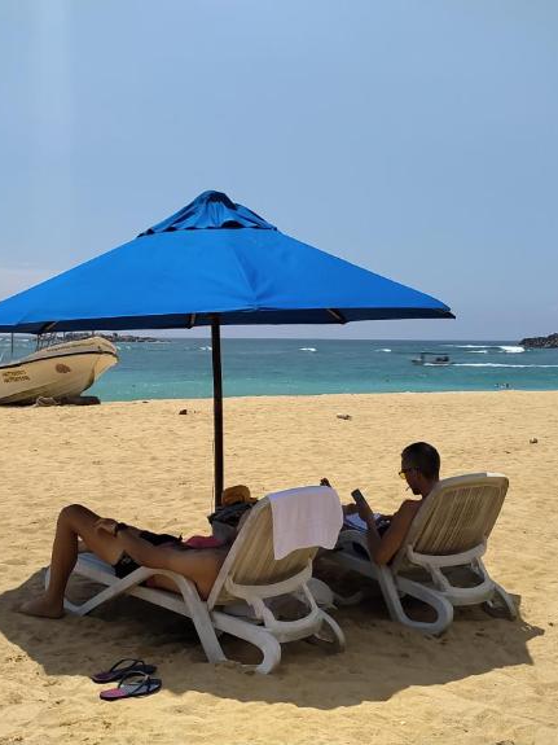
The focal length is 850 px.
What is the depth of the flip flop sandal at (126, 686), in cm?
340.8
